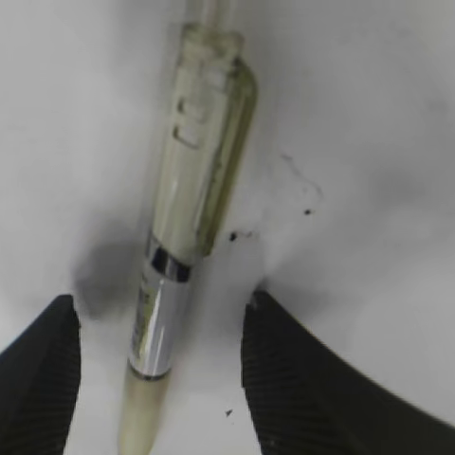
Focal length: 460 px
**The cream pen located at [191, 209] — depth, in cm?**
Around 9.8 centimeters.

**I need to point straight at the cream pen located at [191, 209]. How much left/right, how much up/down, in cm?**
0.7 centimeters right, 3.3 centimeters up.

